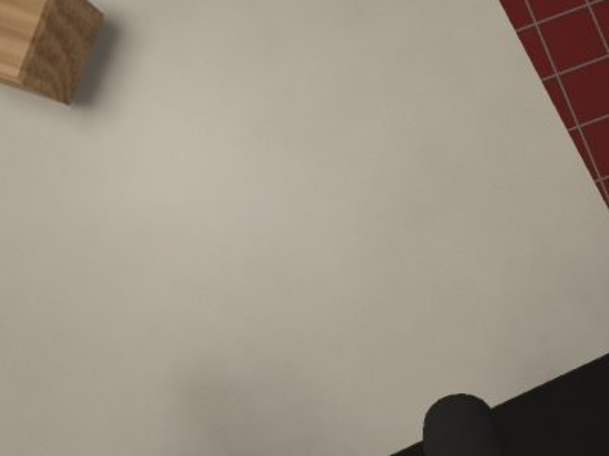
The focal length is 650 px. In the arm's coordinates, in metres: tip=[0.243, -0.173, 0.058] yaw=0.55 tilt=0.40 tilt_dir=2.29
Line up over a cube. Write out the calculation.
Cube: pixel (16, 26)
Going straight down, the gripper lands at: (265, 347)
Error right in the image ≈ -0.072 m
Error up in the image ≈ 0.099 m
Image right, in the arm's axes = (cos(yaw), sin(yaw)) = (cos(0.55), sin(0.55)) = (0.853, 0.523)
Image up, in the arm's axes = (-sin(yaw), cos(yaw)) = (-0.523, 0.853)
Move = error right × image right + error up × image up = -0.072 × (0.853, 0.523) + 0.099 × (-0.523, 0.853) = (-0.113, 0.047) m
New position = tip + move = (0.243, -0.173) + (-0.113, 0.047) = (0.130, -0.126) m
Distance to move = √((-0.113)² + 0.047²) = 0.122 m
Lined up before moving (within 0.02 m)? 0.122 ≥ 0.02, so no
